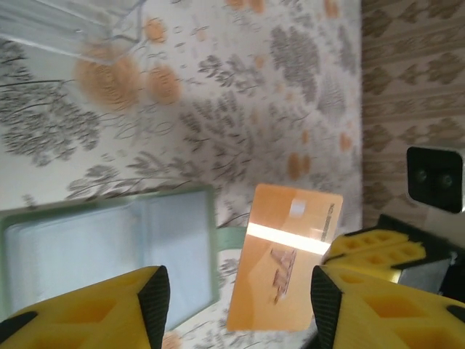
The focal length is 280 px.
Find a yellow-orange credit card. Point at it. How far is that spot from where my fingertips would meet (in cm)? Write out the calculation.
Where the fingertips would meet: at (240, 278), depth ≈ 9.4 cm
Yellow-orange credit card: at (293, 222), depth ≈ 15.3 cm
Forward = object depth - fingertip depth = 15.3 - 9.4 = 5.9 cm
Right of the fingertips ≈ 3.0 cm
Down from the fingertips ≈ -0.9 cm
Straight-line distance = sqrt(forward^2 + right^2 + down^2) = sqrt(5.9^2 + 3.0^2 + (-0.9)^2) = 6.7 cm
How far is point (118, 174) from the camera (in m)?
0.180
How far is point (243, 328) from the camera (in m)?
0.156
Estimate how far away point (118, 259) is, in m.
0.176
